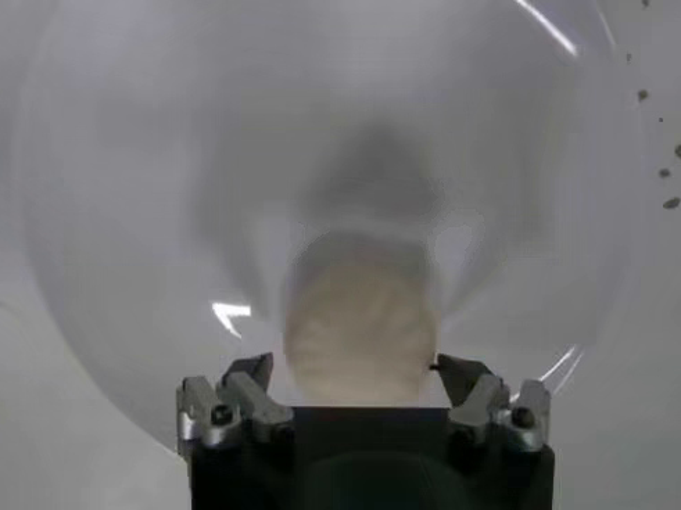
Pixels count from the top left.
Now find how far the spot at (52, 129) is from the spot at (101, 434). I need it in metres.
0.170 meters

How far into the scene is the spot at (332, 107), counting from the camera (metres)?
0.243 meters

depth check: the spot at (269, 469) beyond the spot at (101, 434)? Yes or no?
no

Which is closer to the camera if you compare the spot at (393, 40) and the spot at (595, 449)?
the spot at (393, 40)

